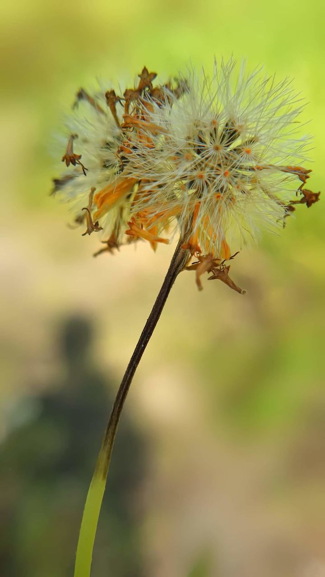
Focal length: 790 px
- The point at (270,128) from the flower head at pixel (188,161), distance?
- 0.008 m
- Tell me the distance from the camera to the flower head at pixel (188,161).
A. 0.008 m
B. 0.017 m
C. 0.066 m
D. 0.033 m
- C.
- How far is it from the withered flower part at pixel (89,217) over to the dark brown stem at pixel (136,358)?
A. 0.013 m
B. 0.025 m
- A.
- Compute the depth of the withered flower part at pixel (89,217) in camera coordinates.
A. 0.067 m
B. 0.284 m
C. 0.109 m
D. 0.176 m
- A.
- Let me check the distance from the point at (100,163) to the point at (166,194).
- 0.009 m
